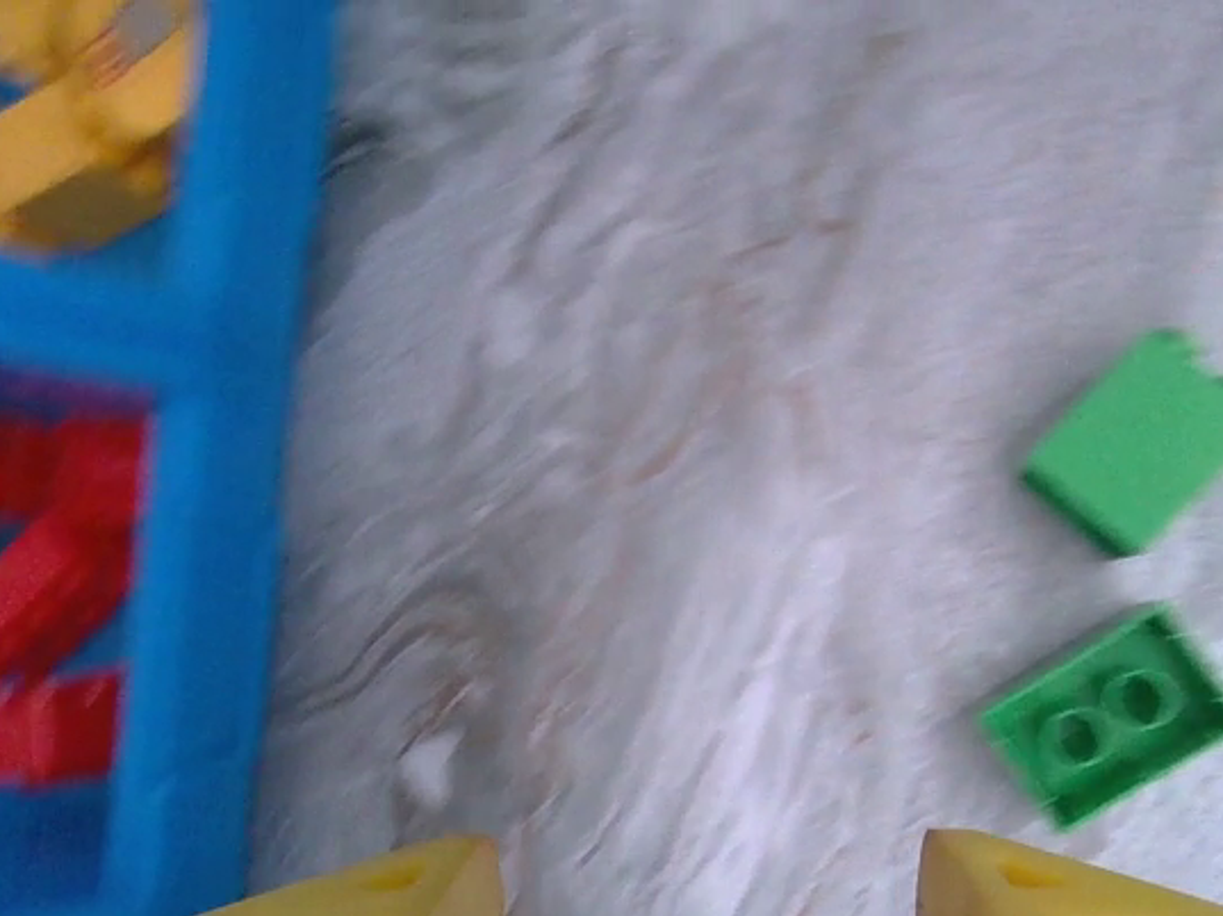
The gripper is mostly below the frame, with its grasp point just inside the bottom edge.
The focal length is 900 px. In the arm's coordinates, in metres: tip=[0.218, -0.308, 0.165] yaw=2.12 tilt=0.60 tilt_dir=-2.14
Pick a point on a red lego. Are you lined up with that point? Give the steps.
Red lego: at (39, 734)
Where the gripper would land if lowered straight down: (867, 730)
Offset right in the image ≈ -0.210 m
Offset up in the image ≈ -0.002 m
Image right, in the arm's axes = (cos(yaw), sin(yaw)) = (cos(2.12), sin(2.12)) = (-0.522, 0.853)
Image up, in the arm's axes = (-sin(yaw), cos(yaw)) = (-0.853, -0.522)
Move = offset right × image right + offset up × image up = -0.210 × (-0.522, 0.853) + (-0.002) × (-0.853, -0.522) = (0.111, -0.178) m
Target = tip + move = (0.218, -0.308) + (0.111, -0.178) = (0.329, -0.486) m
Length of the move = √(0.111² + (-0.178)²) = 0.210 m
Lined up (within 0.02 m)? 0.210 ≥ 0.02, so no
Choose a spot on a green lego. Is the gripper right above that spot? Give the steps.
Green lego: at (1160, 427)
Where the gripper would land if lowered straight down: (867, 730)
Offset right in the image ≈ 0.067 m
Offset up in the image ≈ 0.069 m
Image right, in the arm's axes = (cos(yaw), sin(yaw)) = (cos(2.12), sin(2.12)) = (-0.522, 0.853)
Image up, in the arm's axes = (-sin(yaw), cos(yaw)) = (-0.853, -0.522)
Move = offset right × image right + offset up × image up = 0.067 × (-0.522, 0.853) + 0.069 × (-0.853, -0.522) = (-0.094, 0.021) m
Target = tip + move = (0.218, -0.308) + (-0.094, 0.021) = (0.124, -0.287) m
Length of the move = √((-0.094)² + 0.021²) = 0.096 m
Lined up (within 0.02 m)? 0.096 ≥ 0.02, so no
